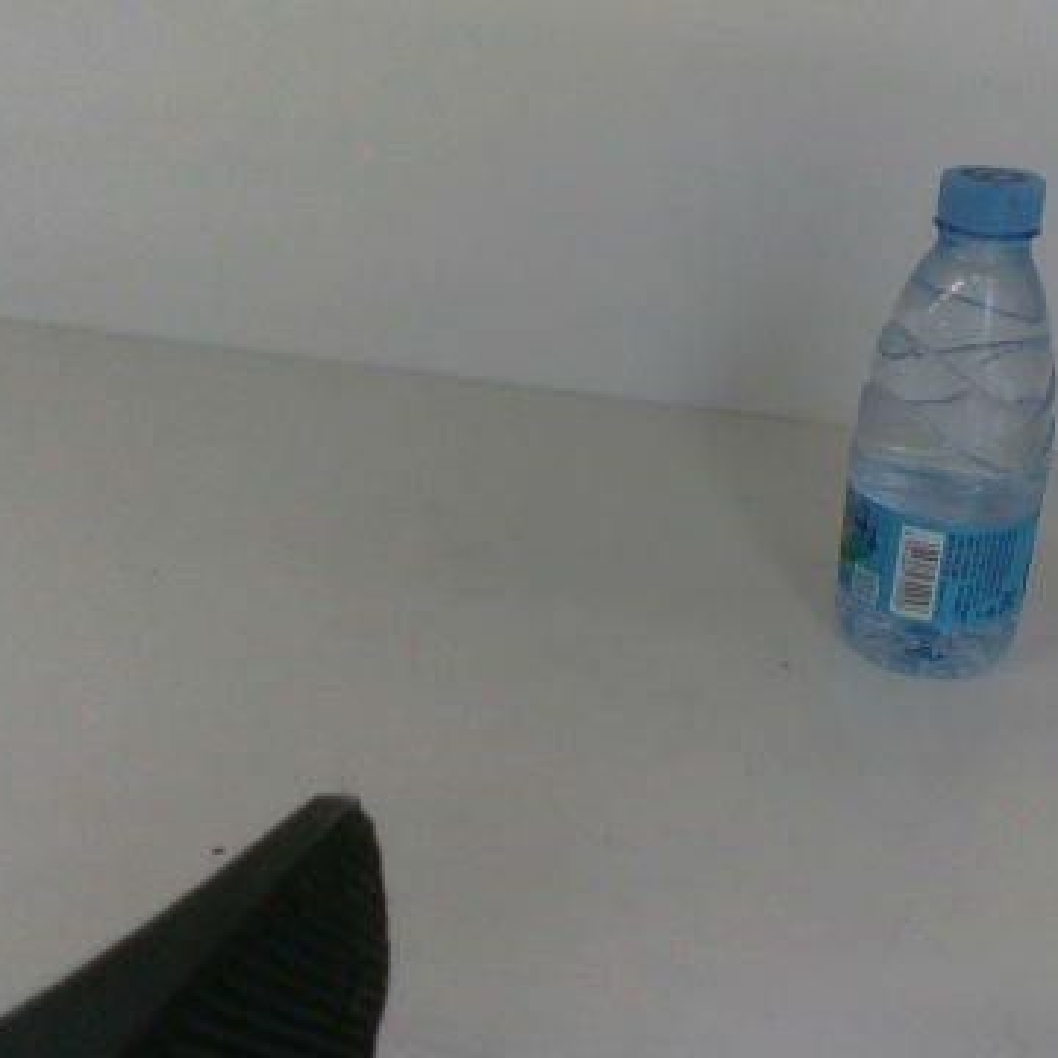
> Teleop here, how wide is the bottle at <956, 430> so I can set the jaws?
6.1 cm.
